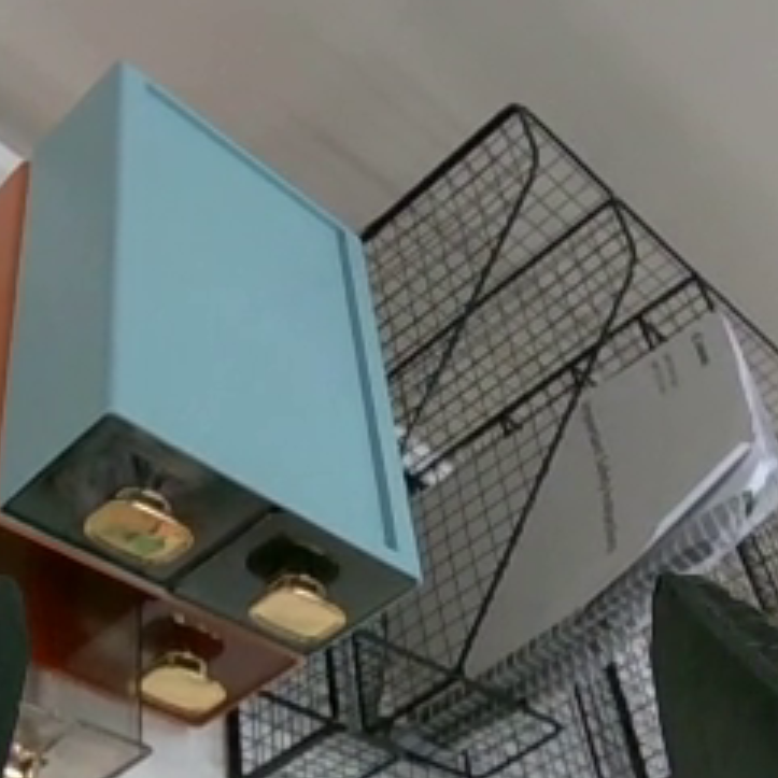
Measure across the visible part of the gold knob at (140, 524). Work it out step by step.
Actual size ≈ 3.5 cm
Edges: (102, 507), (187, 545)
Size in the image = √((187 - 102)² + (545 - 507)²) = 93 px
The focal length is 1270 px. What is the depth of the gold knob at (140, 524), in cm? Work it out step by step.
Distance from the camera = focal length · actual size / size in the image = 1270 · 3.5 / 93 = 47.8 cm
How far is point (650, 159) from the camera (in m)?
0.819
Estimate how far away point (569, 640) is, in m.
0.648
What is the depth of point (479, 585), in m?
0.724
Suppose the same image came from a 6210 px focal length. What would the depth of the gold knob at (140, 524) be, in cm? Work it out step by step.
Distance from the camera = focal length · actual size / size in the image = 6210 · 3.5 / 93 = 233.7 cm
